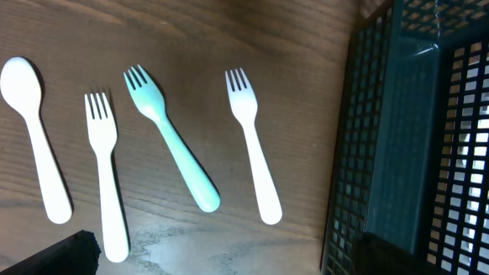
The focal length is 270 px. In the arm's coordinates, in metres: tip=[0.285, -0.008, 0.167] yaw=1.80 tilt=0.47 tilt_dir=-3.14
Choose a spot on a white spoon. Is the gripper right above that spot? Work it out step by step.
White spoon: at (19, 82)
Where the gripper would land: (201, 184)
Error right in the picture ~ -0.169 m
Error up in the picture ~ 0.094 m
Picture right, in the arm's axes = (cos(yaw), sin(yaw)) = (cos(1.80), sin(1.80)) = (-0.227, 0.974)
Picture up, in the arm's axes = (-sin(yaw), cos(yaw)) = (-0.974, -0.227)
Move = error right * picture right + error up * picture up = -0.169 * (-0.227, 0.974) + 0.094 * (-0.974, -0.227) = (-0.053, -0.186) m
Goal = tip + move = (0.285, -0.008) + (-0.053, -0.186) = (0.232, -0.194) m
Length of the move = sqrt((-0.053)**2 + (-0.186)**2) = 0.193 m
Lined up (within 0.02 m)? 0.193 >= 0.02, so no
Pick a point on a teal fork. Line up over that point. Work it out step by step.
Teal fork: at (146, 94)
Where the gripper would land: (201, 184)
Error right in the picture ~ -0.052 m
Error up in the picture ~ 0.085 m
Picture right, in the arm's axes = (cos(yaw), sin(yaw)) = (cos(1.80), sin(1.80)) = (-0.227, 0.974)
Picture up, in the arm's axes = (-sin(yaw), cos(yaw)) = (-0.974, -0.227)
Move = error right * picture right + error up * picture up = -0.052 * (-0.227, 0.974) + 0.085 * (-0.974, -0.227) = (-0.071, -0.070) m
Goal = tip + move = (0.285, -0.008) + (-0.071, -0.070) = (0.214, -0.078) m
Length of the move = sqrt((-0.071)**2 + (-0.070)**2) = 0.100 m
Already lined up (within 0.02 m)? 0.100 >= 0.02, so no
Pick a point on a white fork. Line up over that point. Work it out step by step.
White fork: at (101, 124)
Where the gripper would land: (201, 184)
Error right in the picture ~ -0.096 m
Error up in the picture ~ 0.057 m
Picture right, in the arm's axes = (cos(yaw), sin(yaw)) = (cos(1.80), sin(1.80)) = (-0.227, 0.974)
Picture up, in the arm's axes = (-sin(yaw), cos(yaw)) = (-0.974, -0.227)
Move = error right * picture right + error up * picture up = -0.096 * (-0.227, 0.974) + 0.057 * (-0.974, -0.227) = (-0.034, -0.106) m
Goal = tip + move = (0.285, -0.008) + (-0.034, -0.106) = (0.251, -0.114) m
Length of the move = sqrt((-0.034)**2 + (-0.106)**2) = 0.111 m
Already lined up (within 0.02 m)? 0.111 >= 0.02, so no
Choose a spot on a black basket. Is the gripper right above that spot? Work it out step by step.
Black basket: at (409, 187)
Where the gripper would land: (201, 184)
Error right in the picture ~ 0.221 m
Error up in the picture ~ -0.005 m
Picture right, in the arm's axes = (cos(yaw), sin(yaw)) = (cos(1.80), sin(1.80)) = (-0.227, 0.974)
Picture up, in the arm's axes = (-sin(yaw), cos(yaw)) = (-0.974, -0.227)
Move = error right * picture right + error up * picture up = 0.221 * (-0.227, 0.974) + (-0.005) * (-0.974, -0.227) = (-0.045, 0.216) m
Goal = tip + move = (0.285, -0.008) + (-0.045, 0.216) = (0.240, 0.208) m
Length of the move = sqrt((-0.045)**2 + 0.216**2) = 0.221 m
Lined up (within 0.02 m)? 0.221 >= 0.02, so no
